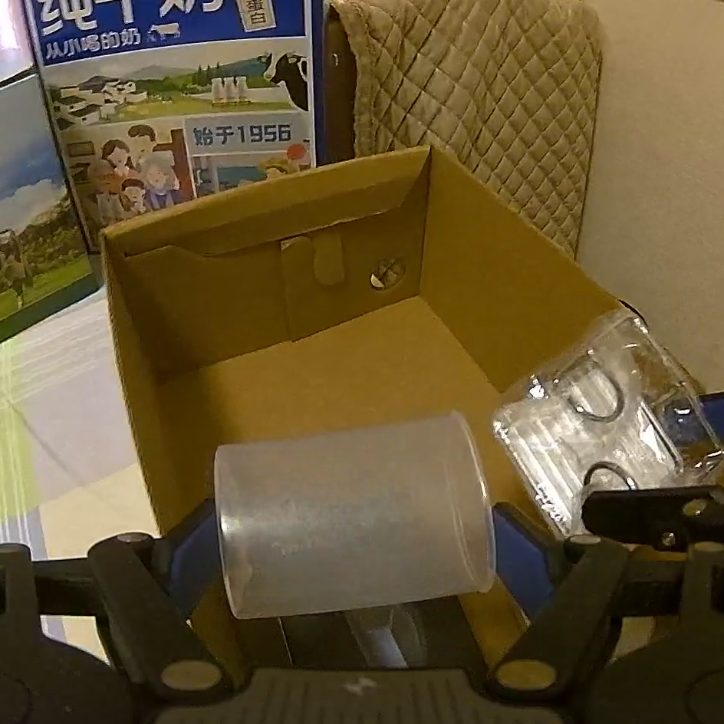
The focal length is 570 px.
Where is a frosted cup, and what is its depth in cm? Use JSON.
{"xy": [361, 516], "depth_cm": 13.9}
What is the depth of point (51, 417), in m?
0.358
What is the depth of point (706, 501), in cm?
13.1
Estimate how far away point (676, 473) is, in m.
0.179
